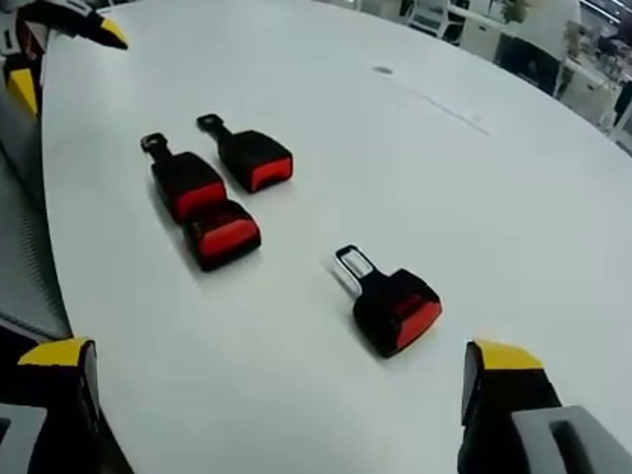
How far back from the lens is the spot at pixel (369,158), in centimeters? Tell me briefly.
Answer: About 37.5cm.
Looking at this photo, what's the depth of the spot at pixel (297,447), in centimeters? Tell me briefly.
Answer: Close to 15.8cm.
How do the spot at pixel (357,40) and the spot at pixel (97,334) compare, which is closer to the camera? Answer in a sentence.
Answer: The spot at pixel (97,334) is closest.
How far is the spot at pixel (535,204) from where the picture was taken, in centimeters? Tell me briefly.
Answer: 37.7cm or so.
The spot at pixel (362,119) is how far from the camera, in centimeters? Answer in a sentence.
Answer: I'd say 44.8cm.
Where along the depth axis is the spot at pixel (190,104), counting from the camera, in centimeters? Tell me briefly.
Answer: Maybe 41.7cm.
